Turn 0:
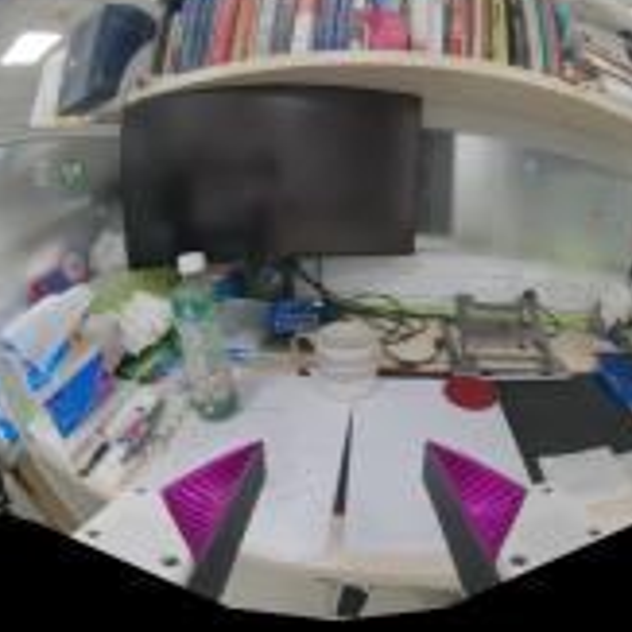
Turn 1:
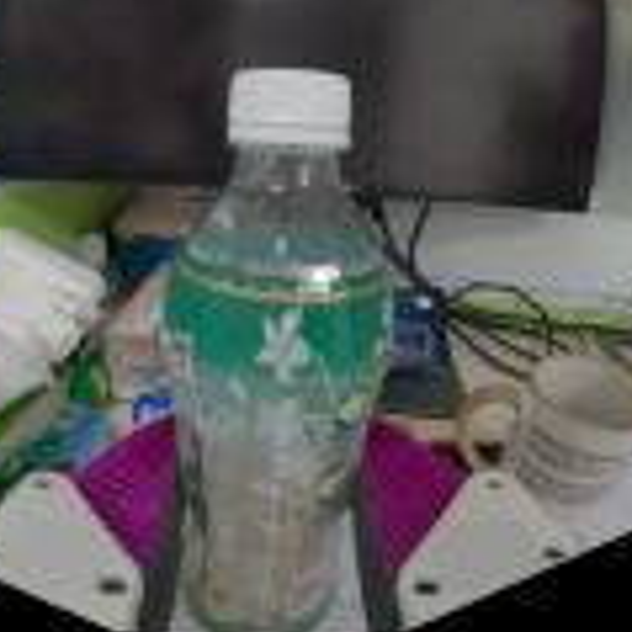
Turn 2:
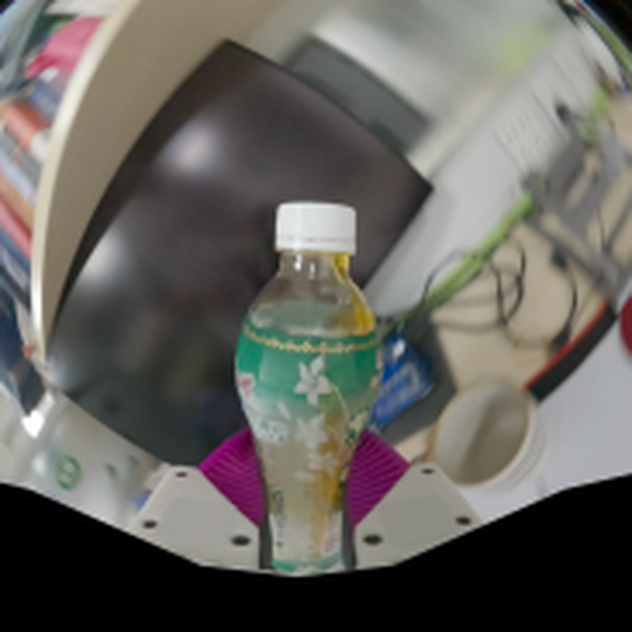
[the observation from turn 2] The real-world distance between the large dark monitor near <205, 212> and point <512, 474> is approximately 37.3 cm.
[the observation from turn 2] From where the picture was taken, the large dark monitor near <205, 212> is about 29.8 cm away.
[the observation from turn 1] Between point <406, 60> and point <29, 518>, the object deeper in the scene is point <406, 60>.
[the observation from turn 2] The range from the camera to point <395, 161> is 30.6 cm.
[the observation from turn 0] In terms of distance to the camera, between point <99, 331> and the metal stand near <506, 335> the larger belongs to the metal stand near <506, 335>.
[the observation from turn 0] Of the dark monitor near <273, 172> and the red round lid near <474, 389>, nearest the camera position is the red round lid.
